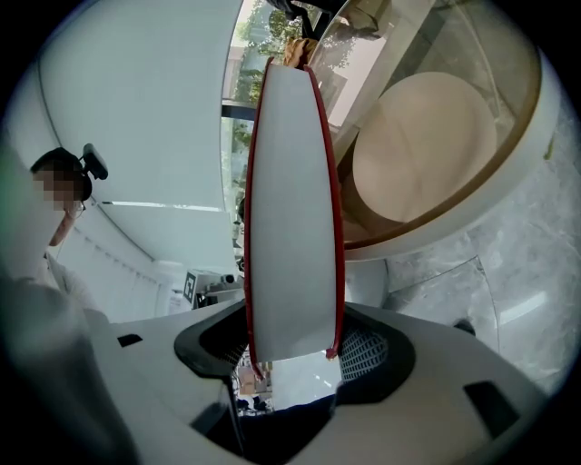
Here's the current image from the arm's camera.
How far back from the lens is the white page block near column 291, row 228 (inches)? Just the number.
2.9
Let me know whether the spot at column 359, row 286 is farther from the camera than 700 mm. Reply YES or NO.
NO
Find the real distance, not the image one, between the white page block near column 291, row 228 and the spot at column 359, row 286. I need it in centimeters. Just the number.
38.8
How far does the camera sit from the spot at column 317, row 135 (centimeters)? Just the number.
8.2
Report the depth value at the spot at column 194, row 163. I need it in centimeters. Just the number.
77.1
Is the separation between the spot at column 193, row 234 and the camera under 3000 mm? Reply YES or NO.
YES
